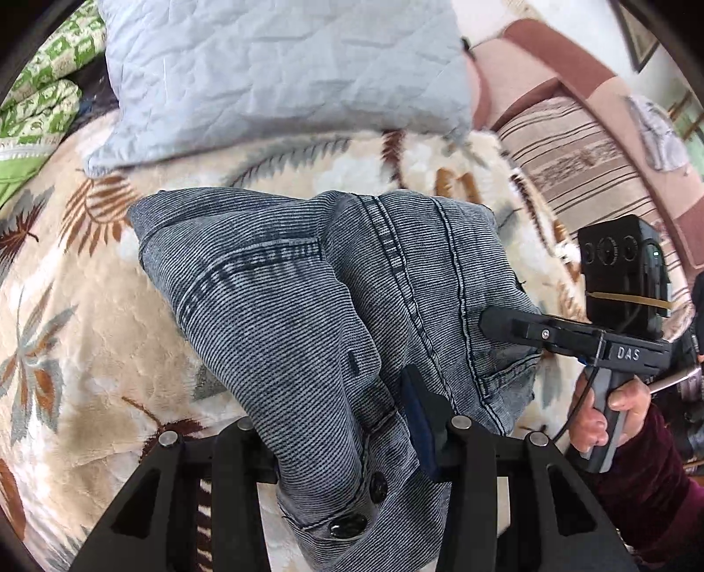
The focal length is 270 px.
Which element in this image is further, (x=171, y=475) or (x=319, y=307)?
(x=319, y=307)

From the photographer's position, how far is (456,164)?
427 millimetres

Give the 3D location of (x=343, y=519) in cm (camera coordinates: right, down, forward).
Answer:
(-0.3, 7.8, 7.4)

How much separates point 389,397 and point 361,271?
5.8 cm

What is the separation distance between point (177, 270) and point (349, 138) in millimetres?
353

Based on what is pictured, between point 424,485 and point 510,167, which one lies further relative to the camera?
point 510,167

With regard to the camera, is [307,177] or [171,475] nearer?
[171,475]

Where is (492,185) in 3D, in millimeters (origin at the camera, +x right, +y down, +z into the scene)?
(282, -233, 453)

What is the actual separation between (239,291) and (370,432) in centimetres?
7.8

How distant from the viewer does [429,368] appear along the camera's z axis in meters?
0.124

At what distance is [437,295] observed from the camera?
0.130 meters

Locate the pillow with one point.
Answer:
(273, 71)

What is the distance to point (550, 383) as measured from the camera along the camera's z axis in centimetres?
28.5

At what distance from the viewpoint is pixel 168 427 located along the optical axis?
0.142 meters

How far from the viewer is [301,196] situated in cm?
27.3

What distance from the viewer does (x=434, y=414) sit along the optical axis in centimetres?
8.4

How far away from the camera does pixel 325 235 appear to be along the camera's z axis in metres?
0.120

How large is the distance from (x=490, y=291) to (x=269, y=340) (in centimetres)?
12.5

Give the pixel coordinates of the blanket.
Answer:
(79,361)
